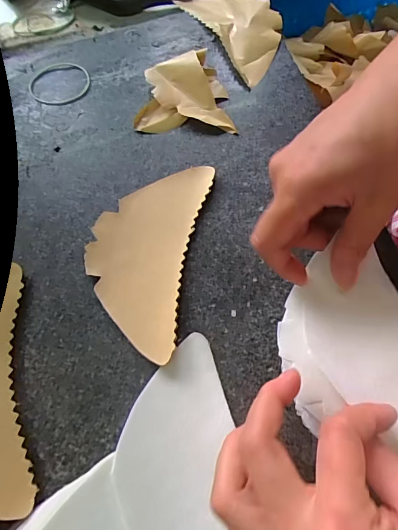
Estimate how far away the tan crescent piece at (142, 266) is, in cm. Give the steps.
Opposite edges: (203, 166), (158, 365)
Physical size ≈ 15.0 cm
Size in the image = √((203 − 158)² + (365 − 166)²) = 204 px
Focal length ≈ 380 px
Distance from the camera = focal length × physical size ÷ size in the image = 380 × 15.0 ÷ 204 = 27.9 cm
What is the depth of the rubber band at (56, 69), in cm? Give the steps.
Opposite edges: (28, 84), (91, 84)
Physical size ≈ 5.9 cm
Size in the image = 91 − 28 = 63 px
Distance from the camera = focal length × physical size ÷ size in the image = 380 × 5.9 ÷ 63 = 35.6 cm
